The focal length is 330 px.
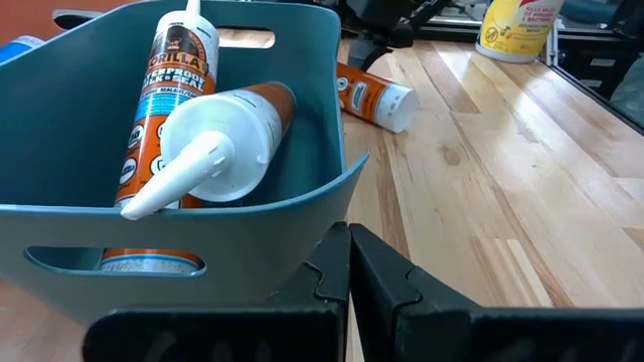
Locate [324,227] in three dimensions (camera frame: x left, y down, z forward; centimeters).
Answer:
(0.0, 1.8, 13.3)

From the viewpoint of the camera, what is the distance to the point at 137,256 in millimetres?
136

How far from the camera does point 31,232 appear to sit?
11.6 cm

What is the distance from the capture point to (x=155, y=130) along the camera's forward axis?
19.1 centimetres

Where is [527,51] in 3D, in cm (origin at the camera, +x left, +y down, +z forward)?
(-36.8, -23.9, 58.4)

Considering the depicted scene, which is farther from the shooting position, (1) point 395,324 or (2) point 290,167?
(2) point 290,167

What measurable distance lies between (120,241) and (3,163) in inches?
4.38

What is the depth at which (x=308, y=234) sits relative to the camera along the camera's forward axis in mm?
128

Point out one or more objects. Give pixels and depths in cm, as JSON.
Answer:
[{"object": "teal bin", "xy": [302, 233], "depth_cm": 12.6}]

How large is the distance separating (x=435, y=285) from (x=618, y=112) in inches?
22.43

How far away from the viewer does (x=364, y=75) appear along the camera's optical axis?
38.5 centimetres

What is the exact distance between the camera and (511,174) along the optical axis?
0.332m

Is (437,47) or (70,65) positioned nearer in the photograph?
(70,65)

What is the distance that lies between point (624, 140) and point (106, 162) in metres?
0.560

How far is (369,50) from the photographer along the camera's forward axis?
412 millimetres

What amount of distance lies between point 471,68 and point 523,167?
292mm

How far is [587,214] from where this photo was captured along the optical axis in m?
0.289

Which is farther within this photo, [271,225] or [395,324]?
[271,225]
